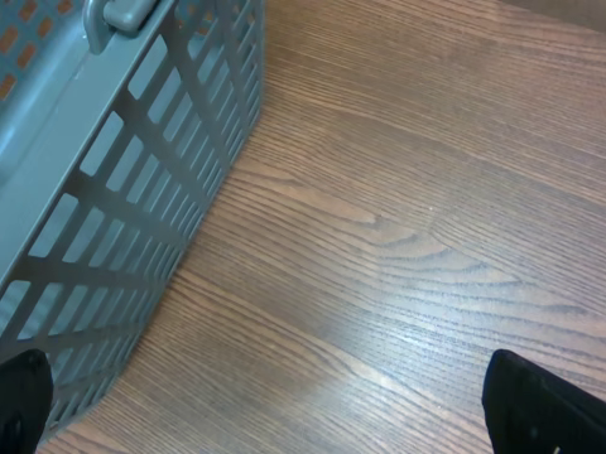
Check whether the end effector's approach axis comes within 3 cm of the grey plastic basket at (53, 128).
no

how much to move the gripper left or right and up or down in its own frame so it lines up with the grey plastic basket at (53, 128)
left 6.5 cm; up 4.4 cm

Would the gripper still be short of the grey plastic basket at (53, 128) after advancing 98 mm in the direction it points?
no

